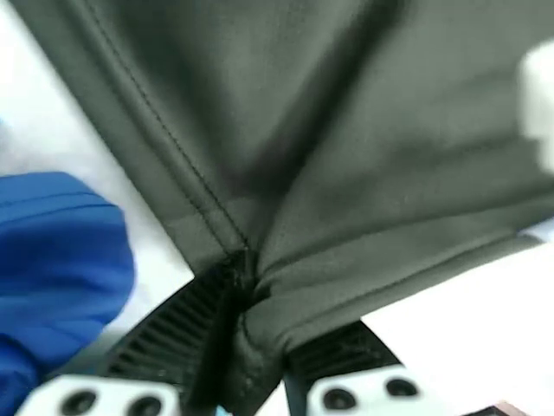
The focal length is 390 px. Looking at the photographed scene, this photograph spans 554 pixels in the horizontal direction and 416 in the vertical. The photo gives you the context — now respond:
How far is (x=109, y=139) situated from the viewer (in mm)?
122

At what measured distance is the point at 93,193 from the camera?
0.124 meters

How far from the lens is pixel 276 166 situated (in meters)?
0.132

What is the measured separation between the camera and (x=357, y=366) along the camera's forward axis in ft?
0.271

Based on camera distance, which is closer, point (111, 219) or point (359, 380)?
point (359, 380)

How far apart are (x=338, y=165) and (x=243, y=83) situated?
4.1 cm

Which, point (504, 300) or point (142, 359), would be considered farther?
point (504, 300)

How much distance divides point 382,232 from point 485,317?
8.0 cm

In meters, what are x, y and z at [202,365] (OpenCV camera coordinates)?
(-0.016, 0.034, 0.085)

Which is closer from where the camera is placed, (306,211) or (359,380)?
(359,380)

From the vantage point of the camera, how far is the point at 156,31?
10.7 cm

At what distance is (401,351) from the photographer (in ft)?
0.603

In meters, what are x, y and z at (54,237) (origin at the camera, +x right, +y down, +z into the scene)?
(-0.066, 0.009, 0.116)

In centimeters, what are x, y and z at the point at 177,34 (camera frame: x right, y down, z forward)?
(-2.7, -4.8, 10.8)

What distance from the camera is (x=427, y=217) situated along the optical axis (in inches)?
5.45

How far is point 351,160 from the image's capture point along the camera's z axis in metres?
0.133

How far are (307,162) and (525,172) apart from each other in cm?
7.7

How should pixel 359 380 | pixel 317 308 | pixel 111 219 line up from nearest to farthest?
pixel 359 380, pixel 317 308, pixel 111 219

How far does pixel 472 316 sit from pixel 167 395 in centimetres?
14.9

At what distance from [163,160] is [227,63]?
37 mm

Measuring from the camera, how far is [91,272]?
13.1 cm

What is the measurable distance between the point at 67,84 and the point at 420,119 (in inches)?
4.31

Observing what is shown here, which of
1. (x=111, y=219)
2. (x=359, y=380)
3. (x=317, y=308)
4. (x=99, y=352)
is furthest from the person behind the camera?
(x=99, y=352)
